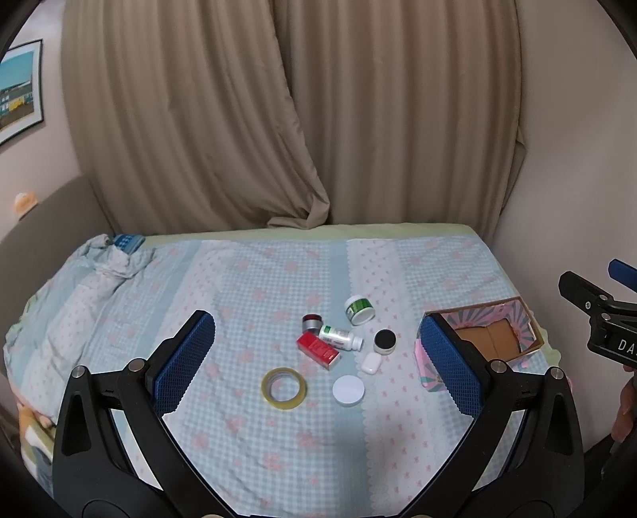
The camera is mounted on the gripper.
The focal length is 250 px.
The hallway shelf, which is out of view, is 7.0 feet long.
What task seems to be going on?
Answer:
Picking up small items, perhaps to put in the box.
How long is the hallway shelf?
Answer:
The hallway shelf is 7.0 feet long.
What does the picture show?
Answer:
A robot gripper's black jaws reach over a bed with a patterned pastel cover, where small containers, a roll of tape and an open box are laid out in front of closed curtains.
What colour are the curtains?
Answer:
The curtains are beige-brown.
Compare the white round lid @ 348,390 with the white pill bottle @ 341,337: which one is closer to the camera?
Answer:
white round lid
